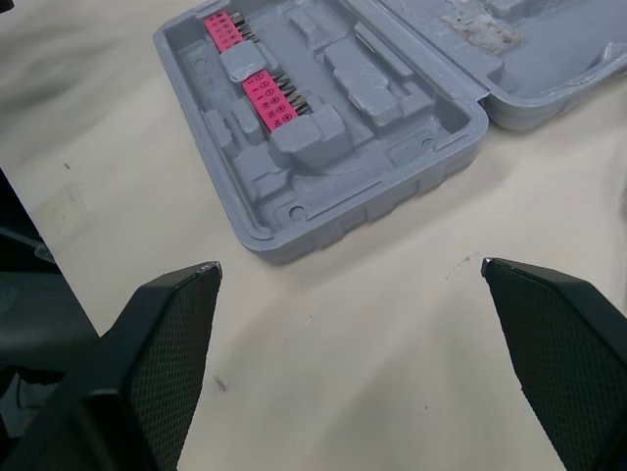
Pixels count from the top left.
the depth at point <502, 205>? Seen from the camera, point <502, 205> lies at a depth of 162 mm.
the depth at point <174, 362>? Seen from the camera, point <174, 362> lies at a depth of 70 mm.
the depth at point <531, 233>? Seen from the camera, point <531, 233> lies at a depth of 154 mm.
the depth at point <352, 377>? Seen from the camera, point <352, 377> lies at a depth of 141 mm.
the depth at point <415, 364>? Seen from the camera, point <415, 364> lies at a depth of 139 mm.
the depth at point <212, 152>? Seen from the camera, point <212, 152> lies at a depth of 188 mm.
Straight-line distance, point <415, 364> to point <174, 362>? A string stretched from point <415, 364> to point <174, 362> would measure 94 mm.
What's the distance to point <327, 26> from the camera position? From where the picture was taken, point <327, 26> is about 233 mm away.
